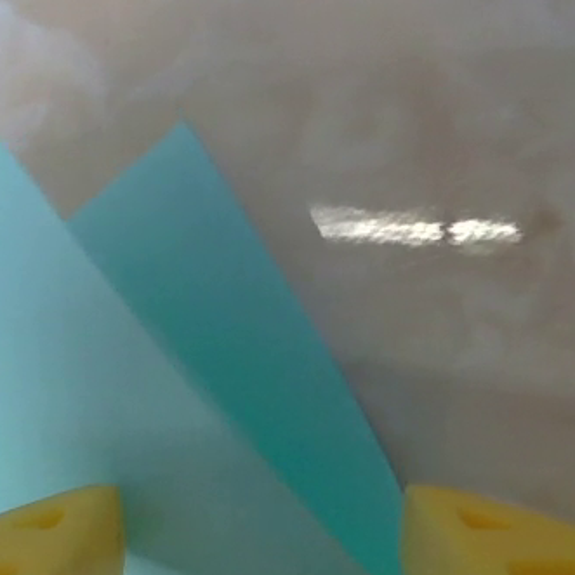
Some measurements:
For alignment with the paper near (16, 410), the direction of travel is left.
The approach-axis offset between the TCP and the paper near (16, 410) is 4.0 cm.
